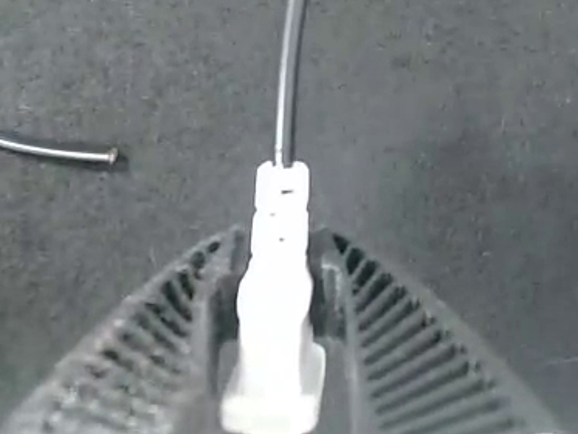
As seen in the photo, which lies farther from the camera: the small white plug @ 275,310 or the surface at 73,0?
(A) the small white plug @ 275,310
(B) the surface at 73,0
(B)

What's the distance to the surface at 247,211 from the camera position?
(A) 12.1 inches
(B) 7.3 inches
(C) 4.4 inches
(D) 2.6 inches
(B)

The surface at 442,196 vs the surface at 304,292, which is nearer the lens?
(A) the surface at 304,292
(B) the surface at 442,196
(A)

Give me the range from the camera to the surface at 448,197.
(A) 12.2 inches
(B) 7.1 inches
(B)

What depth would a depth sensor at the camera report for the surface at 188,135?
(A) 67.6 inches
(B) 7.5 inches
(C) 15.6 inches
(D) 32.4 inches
(B)

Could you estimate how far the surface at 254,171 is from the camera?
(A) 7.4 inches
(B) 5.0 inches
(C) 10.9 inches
(A)

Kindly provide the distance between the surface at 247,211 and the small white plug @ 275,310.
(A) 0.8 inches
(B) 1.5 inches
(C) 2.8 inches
(C)

